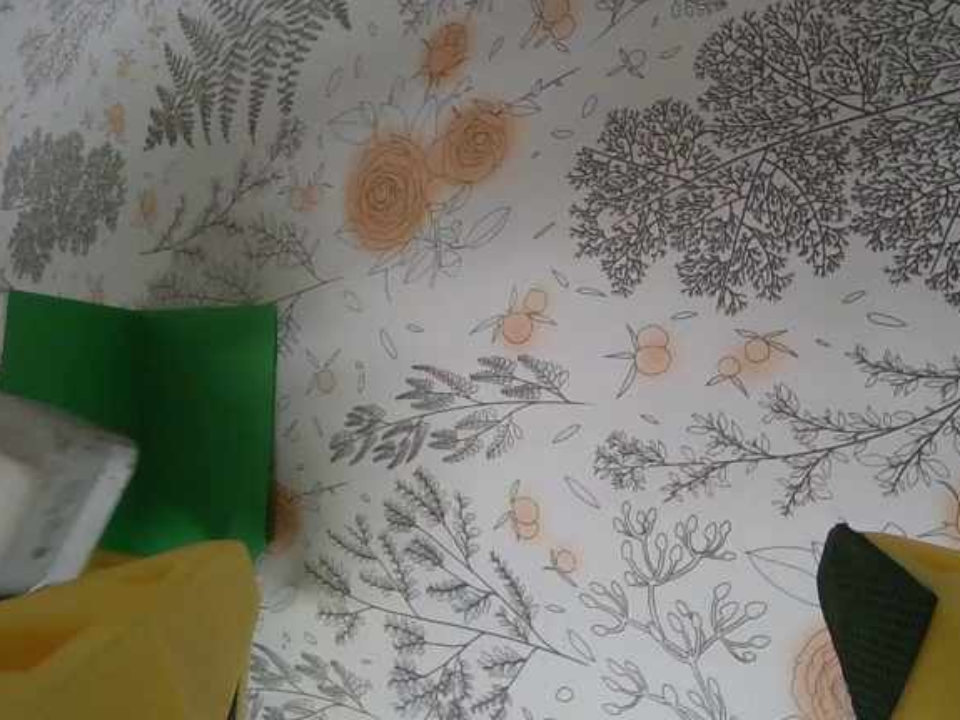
1. Can you see if the orange rose at column 391, row 177 is left of the fingertips? Write 1 for yes and 0 for no.
1
2. How far is the orange rose at column 391, row 177 displaced vertically from the end effector's aim, in the end effector frame? Reply in plain English.
The up/down offset of the orange rose at column 391, row 177 from the tool axis, in the gripper's own frame, is 1.5 cm up.
3. What's the left-right separation from the fingertips to the green paper at column 181, row 381? Reply in plain English.
Taken left-right from the claw, the green paper at column 181, row 381 is located 16.2 cm to the left.
4. What is the projected distance from the fingertips to the orange rose at column 391, row 177 along the approach direction? Reply in plain English.
Measured along the approach axis, the fingertips are short of the orange rose at column 391, row 177 by 17.8 cm.
